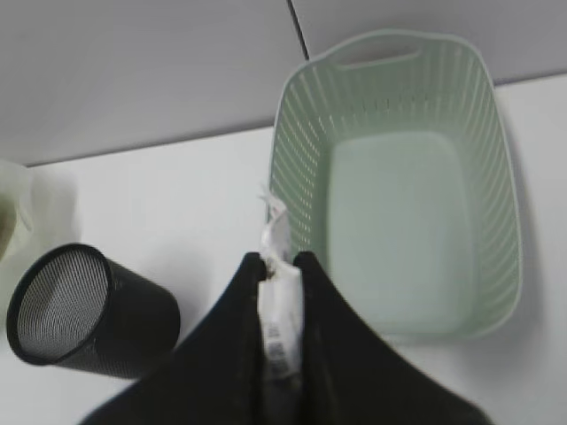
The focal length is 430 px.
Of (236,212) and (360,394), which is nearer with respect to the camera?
(360,394)

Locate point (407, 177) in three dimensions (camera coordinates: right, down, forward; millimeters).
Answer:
(103, -16, 366)

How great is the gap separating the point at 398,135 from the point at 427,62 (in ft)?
0.240

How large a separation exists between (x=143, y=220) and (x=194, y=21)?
198 millimetres

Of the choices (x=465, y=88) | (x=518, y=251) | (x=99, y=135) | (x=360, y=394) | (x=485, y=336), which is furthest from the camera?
(x=99, y=135)

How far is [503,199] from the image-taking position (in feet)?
0.903

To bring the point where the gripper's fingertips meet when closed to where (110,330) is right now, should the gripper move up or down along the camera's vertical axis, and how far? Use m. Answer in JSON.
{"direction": "down", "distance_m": 0.065}

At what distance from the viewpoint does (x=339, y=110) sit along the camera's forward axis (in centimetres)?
37.6

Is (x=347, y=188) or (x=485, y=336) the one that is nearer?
(x=485, y=336)

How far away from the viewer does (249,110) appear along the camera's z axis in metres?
0.424

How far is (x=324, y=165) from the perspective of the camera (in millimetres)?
387

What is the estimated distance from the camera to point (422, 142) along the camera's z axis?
376 millimetres

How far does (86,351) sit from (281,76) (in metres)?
0.261

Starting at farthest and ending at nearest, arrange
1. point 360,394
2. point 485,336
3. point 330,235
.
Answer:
point 330,235
point 485,336
point 360,394

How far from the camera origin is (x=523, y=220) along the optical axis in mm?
325

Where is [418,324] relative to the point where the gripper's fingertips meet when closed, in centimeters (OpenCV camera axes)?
(9.7, 6.7, 19.5)

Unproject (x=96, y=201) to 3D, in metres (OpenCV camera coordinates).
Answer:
(-0.199, 0.005, 0.459)

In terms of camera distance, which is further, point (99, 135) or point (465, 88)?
point (99, 135)

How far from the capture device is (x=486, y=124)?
30.2 centimetres

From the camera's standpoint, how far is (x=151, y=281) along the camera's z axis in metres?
0.396

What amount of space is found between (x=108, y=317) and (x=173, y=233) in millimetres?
127

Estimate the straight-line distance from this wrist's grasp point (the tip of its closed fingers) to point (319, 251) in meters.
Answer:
0.236

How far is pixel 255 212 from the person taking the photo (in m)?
0.394

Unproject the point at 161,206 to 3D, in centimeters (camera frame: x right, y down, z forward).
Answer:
(-12.1, 1.0, 42.8)

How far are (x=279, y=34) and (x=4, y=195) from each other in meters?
0.354

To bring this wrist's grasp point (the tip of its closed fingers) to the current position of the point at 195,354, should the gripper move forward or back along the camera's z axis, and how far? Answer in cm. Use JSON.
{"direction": "back", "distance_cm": 4.8}

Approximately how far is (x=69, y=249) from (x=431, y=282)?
0.874ft
